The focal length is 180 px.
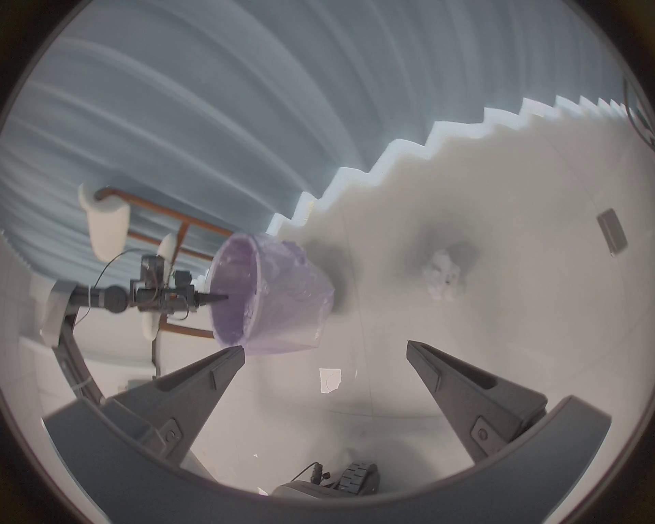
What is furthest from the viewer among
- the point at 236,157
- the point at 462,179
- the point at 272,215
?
the point at 272,215

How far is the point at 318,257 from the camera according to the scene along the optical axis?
24.64 inches

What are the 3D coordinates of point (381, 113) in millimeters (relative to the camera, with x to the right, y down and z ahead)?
(168, -450, 420)

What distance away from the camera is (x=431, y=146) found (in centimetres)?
46.7

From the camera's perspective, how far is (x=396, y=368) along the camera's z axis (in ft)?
1.239

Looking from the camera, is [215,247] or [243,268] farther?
[215,247]

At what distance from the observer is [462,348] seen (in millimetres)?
307

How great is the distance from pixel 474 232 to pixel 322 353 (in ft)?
1.788

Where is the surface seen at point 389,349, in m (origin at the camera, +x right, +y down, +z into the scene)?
(0.161, 0.220, 0.404)

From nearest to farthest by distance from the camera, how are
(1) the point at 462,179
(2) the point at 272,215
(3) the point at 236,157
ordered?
1. (1) the point at 462,179
2. (3) the point at 236,157
3. (2) the point at 272,215

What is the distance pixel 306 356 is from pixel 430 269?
0.458 m

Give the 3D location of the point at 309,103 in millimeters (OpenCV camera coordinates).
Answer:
(-42, -406, 353)

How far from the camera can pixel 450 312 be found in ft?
1.143

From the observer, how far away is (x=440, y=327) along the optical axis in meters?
0.350

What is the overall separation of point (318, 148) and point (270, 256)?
1.489ft

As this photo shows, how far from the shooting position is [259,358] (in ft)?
2.174

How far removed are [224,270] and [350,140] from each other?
0.485 meters

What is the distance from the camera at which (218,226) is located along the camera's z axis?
0.679 metres

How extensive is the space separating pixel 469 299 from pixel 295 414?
2.114 ft

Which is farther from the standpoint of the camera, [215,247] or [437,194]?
[215,247]

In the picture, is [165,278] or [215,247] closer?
[165,278]

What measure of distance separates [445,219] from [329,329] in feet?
1.499

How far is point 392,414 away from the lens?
13.41 inches
